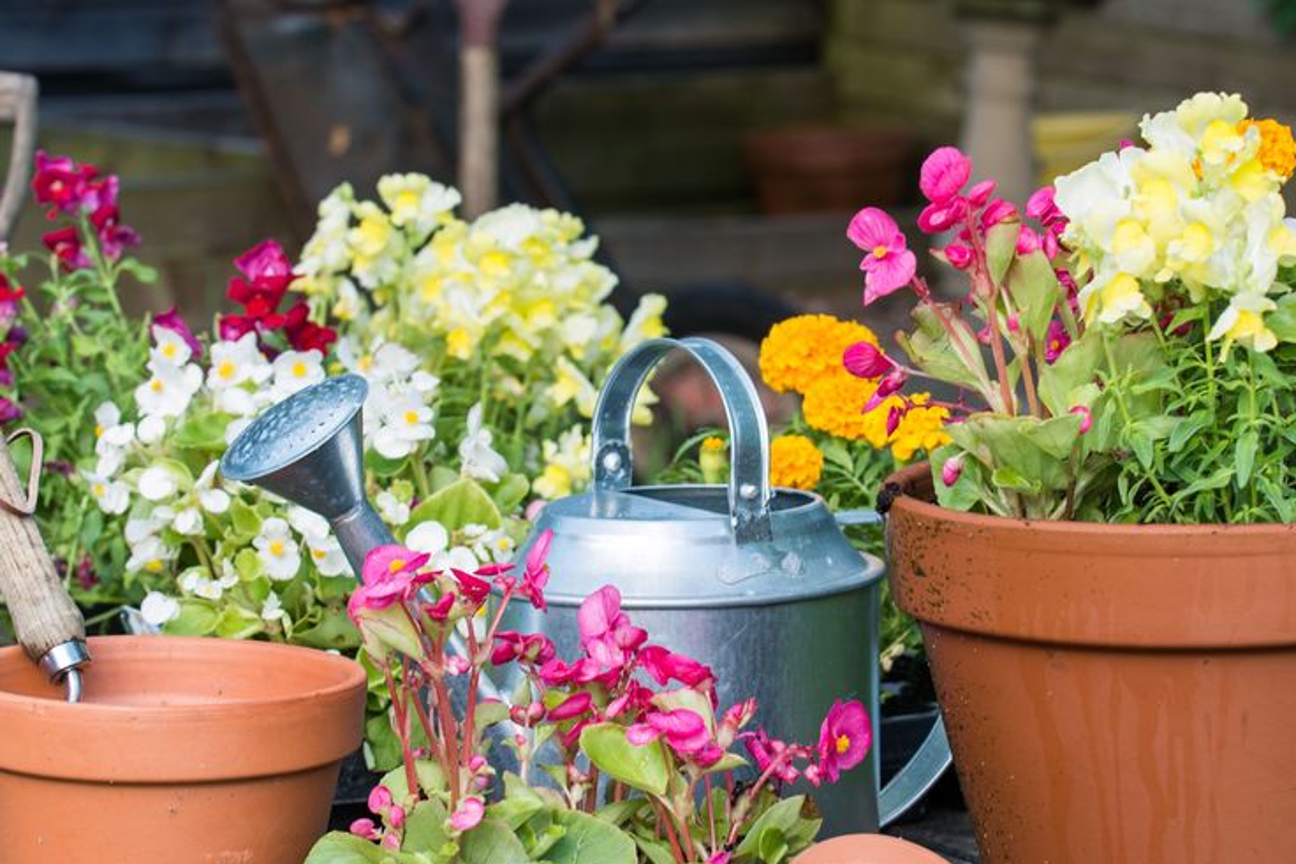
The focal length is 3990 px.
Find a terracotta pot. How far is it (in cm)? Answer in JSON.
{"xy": [1226, 745], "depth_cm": 168.7}
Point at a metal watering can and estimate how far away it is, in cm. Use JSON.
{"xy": [661, 560], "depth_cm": 185.7}
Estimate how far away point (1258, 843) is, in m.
1.704
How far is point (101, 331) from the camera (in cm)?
231.6
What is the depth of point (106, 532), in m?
2.231
